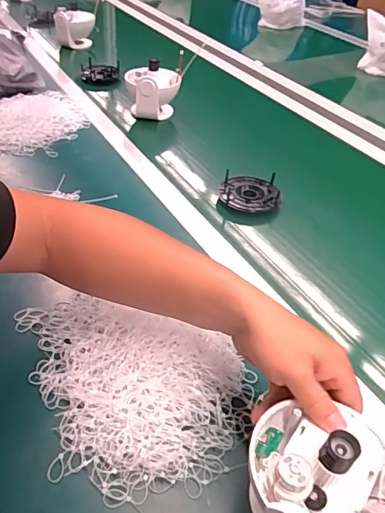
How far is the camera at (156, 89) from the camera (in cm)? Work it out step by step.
Edge pixels: (153, 58), (153, 121)
Actual size ≈ 13.5 cm
Size in the image = 121 - 58 = 63 px
Focal length ≈ 440 px
Depth = focal length × actual size / size in the image = 440 × 13.5 / 63 = 94.3 cm
